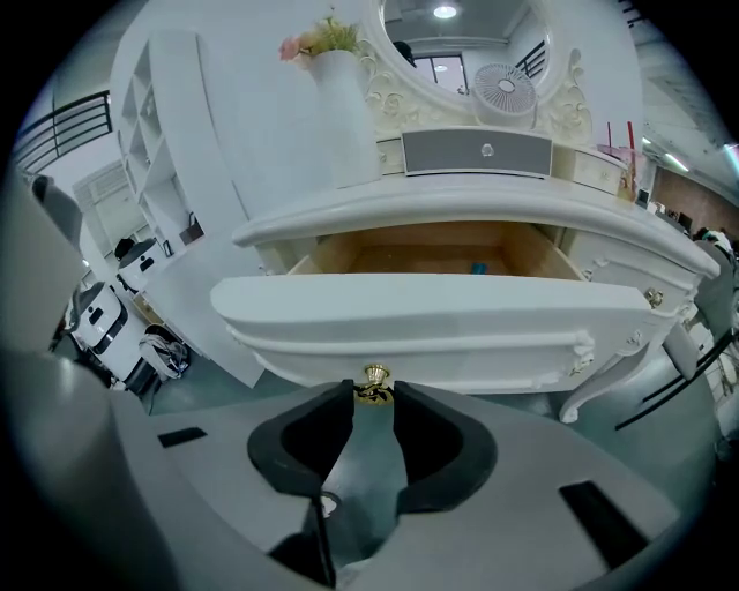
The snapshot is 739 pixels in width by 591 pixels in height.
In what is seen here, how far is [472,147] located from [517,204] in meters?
0.151

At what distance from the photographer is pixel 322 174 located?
543 millimetres

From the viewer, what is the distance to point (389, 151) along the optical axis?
1.071ft

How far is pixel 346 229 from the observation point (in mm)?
171

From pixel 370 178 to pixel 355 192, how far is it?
10.0cm

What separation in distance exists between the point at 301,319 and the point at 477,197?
17.0 centimetres

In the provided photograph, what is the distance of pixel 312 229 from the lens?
179mm

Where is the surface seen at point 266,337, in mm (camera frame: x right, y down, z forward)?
(-82, 32, 120)

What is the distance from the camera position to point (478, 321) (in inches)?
3.69

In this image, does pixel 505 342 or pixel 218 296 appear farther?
pixel 218 296

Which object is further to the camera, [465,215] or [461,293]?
[465,215]

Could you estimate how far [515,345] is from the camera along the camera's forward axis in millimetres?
96

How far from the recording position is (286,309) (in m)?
0.109

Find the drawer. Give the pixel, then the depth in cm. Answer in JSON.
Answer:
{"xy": [439, 311], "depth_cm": 9.4}

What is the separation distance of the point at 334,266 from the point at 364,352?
0.195 meters

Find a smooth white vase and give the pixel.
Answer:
[341,117]

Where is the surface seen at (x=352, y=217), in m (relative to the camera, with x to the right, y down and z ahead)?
(-0.019, -0.077, 0.159)

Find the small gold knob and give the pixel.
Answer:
(373, 380)

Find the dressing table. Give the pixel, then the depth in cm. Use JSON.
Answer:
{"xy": [462, 212], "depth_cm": 13.7}

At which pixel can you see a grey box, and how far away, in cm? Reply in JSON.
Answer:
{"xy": [476, 151], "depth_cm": 18.7}

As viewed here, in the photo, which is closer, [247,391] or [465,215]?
[465,215]

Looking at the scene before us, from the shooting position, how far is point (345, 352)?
0.114 metres

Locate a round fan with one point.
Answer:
(506, 89)
